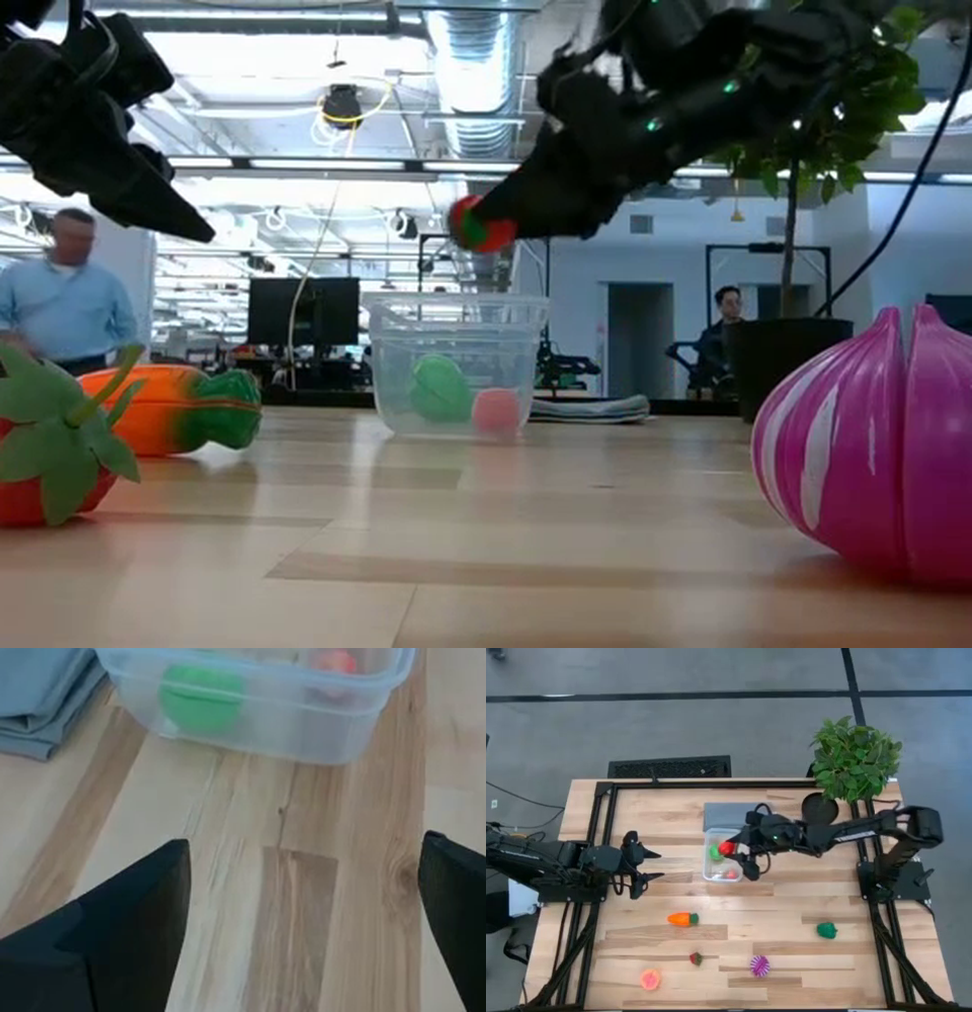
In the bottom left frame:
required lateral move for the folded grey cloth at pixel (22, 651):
left
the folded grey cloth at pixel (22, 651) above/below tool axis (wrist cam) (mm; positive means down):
-22
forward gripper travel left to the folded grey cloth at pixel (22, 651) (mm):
257
